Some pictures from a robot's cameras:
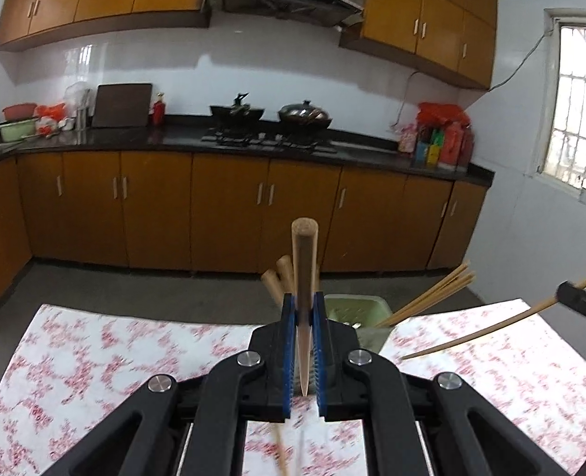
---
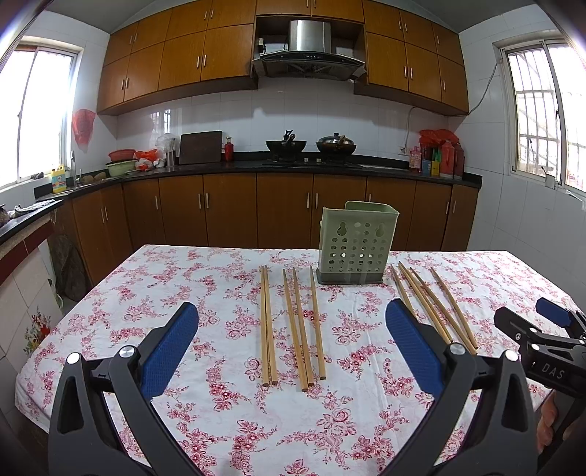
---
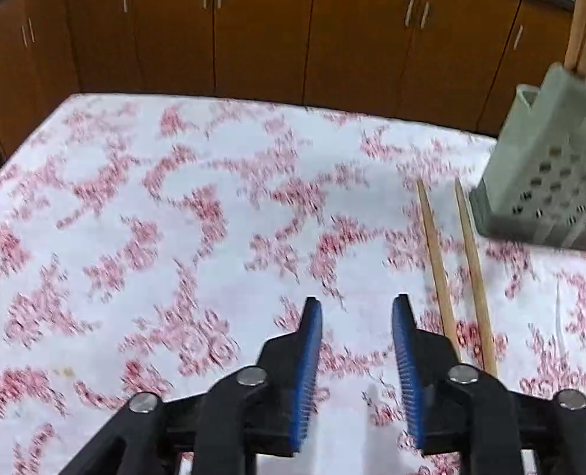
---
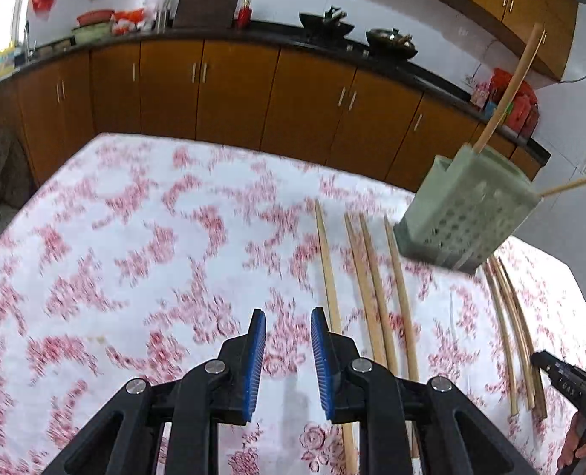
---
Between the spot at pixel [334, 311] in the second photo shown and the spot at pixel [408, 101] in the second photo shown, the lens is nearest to the spot at pixel [334, 311] in the second photo shown.
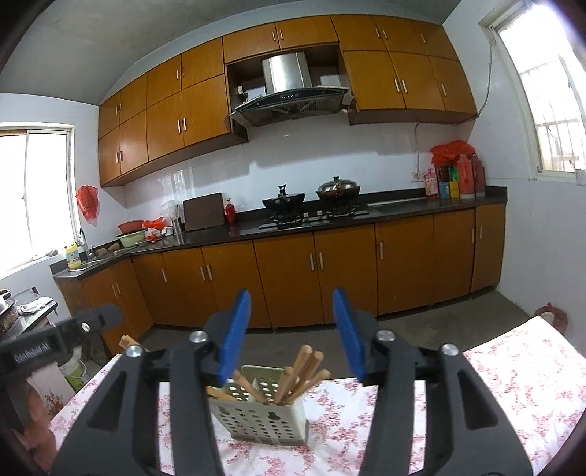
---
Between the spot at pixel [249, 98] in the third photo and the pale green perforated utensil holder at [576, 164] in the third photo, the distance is 1.40 metres.
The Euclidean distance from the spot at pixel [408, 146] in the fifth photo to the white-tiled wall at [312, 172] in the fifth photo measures 0.89 metres.
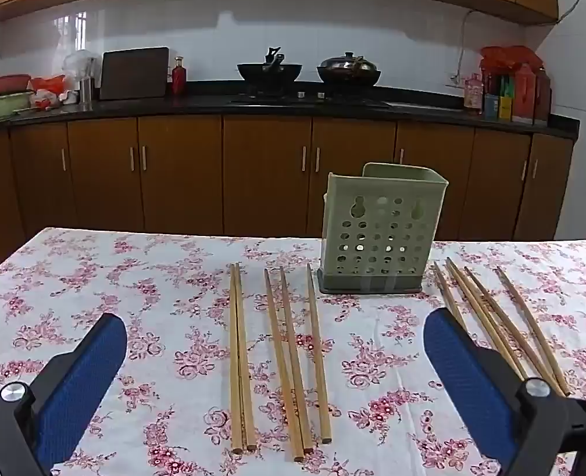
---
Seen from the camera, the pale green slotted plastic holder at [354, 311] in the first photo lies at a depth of 0.37 metres.
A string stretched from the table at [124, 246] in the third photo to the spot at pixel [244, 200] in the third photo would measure 0.09 metres.
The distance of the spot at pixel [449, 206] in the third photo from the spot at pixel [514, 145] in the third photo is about 0.08 metres.
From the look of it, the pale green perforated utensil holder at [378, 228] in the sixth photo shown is 0.38 metres from the camera.
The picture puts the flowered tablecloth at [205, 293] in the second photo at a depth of 0.36 metres.
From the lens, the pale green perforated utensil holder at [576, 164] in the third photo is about 0.18 metres away.
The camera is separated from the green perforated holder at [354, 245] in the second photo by 0.37 metres.
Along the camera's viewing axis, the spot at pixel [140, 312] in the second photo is 0.28 metres out.
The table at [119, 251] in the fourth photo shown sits 0.19 metres from the camera.
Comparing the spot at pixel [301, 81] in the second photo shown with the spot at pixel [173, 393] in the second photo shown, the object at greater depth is the spot at pixel [301, 81] in the second photo shown.
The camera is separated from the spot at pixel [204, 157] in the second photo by 1.82 metres.
